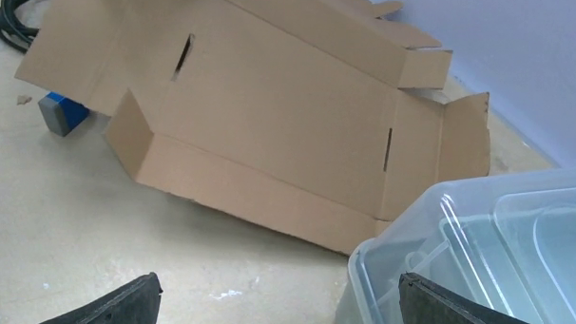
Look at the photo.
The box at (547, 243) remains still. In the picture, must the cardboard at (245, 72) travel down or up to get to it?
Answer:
down
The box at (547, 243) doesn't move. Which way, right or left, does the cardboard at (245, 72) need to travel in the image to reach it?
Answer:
right
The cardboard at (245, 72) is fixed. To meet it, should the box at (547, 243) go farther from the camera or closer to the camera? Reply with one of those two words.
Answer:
farther
